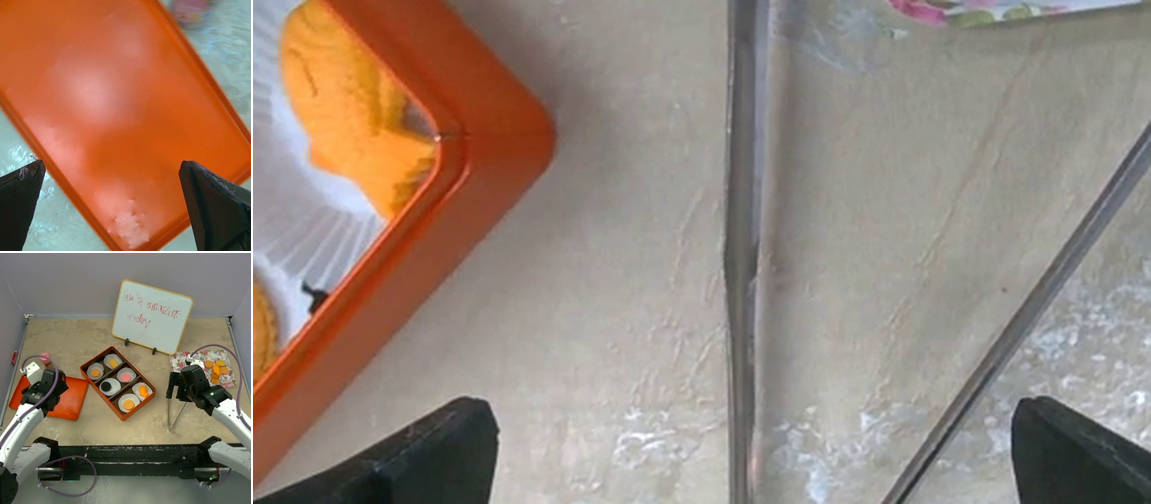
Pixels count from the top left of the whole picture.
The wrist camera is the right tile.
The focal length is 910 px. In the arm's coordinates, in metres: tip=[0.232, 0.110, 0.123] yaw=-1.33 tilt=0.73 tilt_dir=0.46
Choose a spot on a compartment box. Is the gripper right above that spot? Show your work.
Compartment box: pixel (477, 121)
Where the gripper would land: (834, 302)
Offset right in the picture ≈ -0.081 m
Offset up in the picture ≈ 0.051 m
Picture right, in the arm's axes = (cos(yaw), sin(yaw)) = (cos(-1.33), sin(-1.33)) = (0.238, -0.971)
Picture up, in the arm's axes = (-sin(yaw), cos(yaw)) = (0.971, 0.238)
Move = offset right * picture right + offset up * picture up = -0.081 * (0.238, -0.971) + 0.051 * (0.971, 0.238) = (0.030, 0.091) m
Target = tip + move = (0.232, 0.110) + (0.030, 0.091) = (0.262, 0.201) m
Distance to move = sqrt(0.030^2 + 0.091^2) = 0.096 m
Lined up (within 0.02 m)? 0.096 >= 0.02, so no
